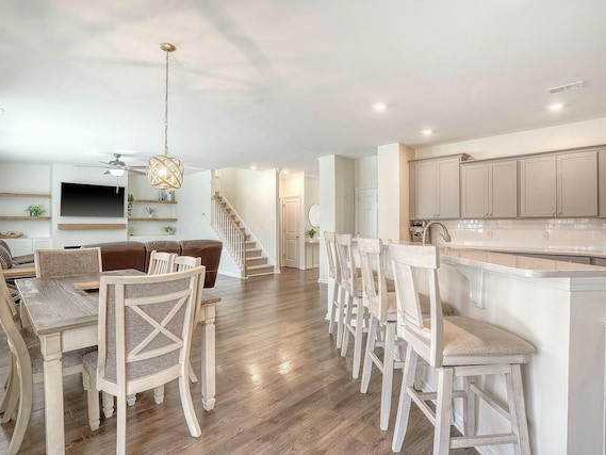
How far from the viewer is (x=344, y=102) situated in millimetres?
3687

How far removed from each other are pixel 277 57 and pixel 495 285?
2332 mm

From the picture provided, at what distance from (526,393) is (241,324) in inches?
124

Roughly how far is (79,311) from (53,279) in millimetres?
1305

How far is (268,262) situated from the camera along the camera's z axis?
8.56 metres

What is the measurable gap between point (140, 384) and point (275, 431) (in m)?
0.87

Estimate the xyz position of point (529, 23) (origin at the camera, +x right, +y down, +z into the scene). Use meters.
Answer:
(1.57, -1.41, 2.21)

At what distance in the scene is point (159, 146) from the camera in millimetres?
5835

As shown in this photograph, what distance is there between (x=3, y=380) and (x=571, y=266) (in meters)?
3.94

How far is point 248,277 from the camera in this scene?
7.70 metres

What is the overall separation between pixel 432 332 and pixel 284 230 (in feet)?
27.3

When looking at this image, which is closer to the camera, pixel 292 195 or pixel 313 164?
pixel 313 164

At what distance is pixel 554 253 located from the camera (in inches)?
165

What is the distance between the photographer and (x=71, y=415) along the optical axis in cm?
214

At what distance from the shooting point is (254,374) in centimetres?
270

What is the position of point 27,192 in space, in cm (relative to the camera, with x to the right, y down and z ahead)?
(-665, -85, 771)

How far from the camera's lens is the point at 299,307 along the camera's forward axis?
4860 mm

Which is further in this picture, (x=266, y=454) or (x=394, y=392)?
(x=394, y=392)

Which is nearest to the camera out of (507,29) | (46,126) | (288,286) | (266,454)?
(266,454)

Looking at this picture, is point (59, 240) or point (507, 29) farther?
point (59, 240)

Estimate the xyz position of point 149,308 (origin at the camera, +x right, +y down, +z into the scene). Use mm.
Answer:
(-781, 411, 1626)

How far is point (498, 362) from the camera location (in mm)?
1411

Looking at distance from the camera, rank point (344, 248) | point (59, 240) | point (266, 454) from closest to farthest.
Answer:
1. point (266, 454)
2. point (344, 248)
3. point (59, 240)
